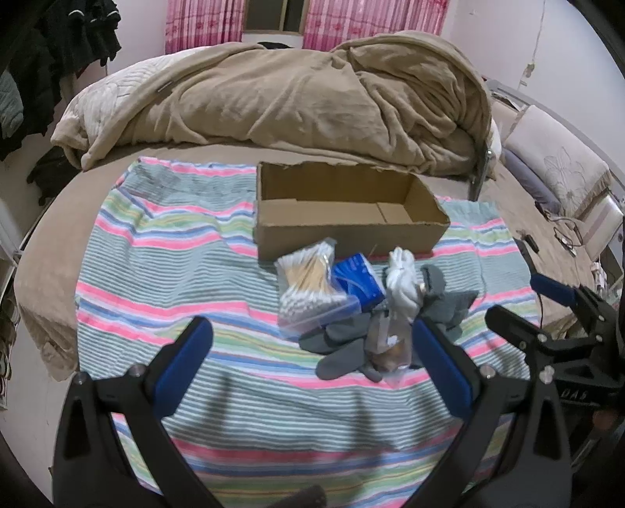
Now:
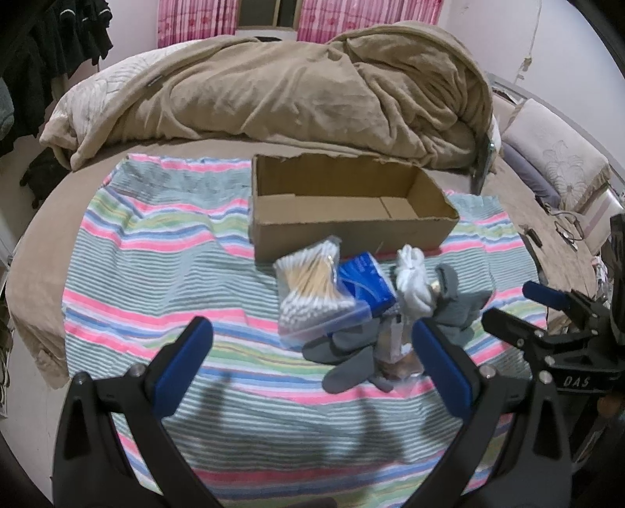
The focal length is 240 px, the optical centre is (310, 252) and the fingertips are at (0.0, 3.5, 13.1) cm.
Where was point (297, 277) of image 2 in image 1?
[296, 274]
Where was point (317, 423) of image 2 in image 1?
[310, 404]
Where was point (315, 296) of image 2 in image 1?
[311, 291]
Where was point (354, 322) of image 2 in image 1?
[345, 315]
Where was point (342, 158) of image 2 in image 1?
[341, 166]
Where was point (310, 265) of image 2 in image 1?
[307, 264]
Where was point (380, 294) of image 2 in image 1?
[370, 290]
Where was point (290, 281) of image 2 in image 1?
[289, 277]
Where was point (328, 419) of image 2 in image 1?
[320, 401]
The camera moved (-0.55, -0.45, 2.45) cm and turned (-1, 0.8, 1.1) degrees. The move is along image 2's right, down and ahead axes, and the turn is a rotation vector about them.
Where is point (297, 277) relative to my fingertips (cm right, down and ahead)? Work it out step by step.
Same point in image 1: (296, 274)
Lens distortion: small
Corrected for the turn = (296, 274) rotated by (1, -0.8, -1.1) degrees = (293, 270)
Parallax in y = 270 - 277 = -7 px, too small to triangulate
Estimated depth ≈ 21.4 cm
Right of the camera = (x - centre x) * depth / focal length = (297 - 310) * 21.4 / 240 = -1.2 cm
Down from the camera = (y - centre y) * depth / focal length = (277 - 252) * 21.4 / 240 = 2.2 cm
Offset = (right, down, depth) - fingertips = (-1.2, 2.2, 21.4) - (0.0, 3.5, 13.1) = (-1.2, -1.3, 8.3) cm
Between the fingers? no
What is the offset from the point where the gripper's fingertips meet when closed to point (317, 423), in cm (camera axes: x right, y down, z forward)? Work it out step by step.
Same point in image 1: (310, 404)
Lens distortion: too large to triangulate
Estimated depth ≈ 14.1 cm
Right of the camera ≈ 0.5 cm
Down from the camera ≈ 12.4 cm
Offset = (right, down, depth) - fingertips = (0.5, 12.4, 14.1) - (0.0, 3.5, 13.1) = (0.5, 8.9, 1.0) cm
Between the fingers? no
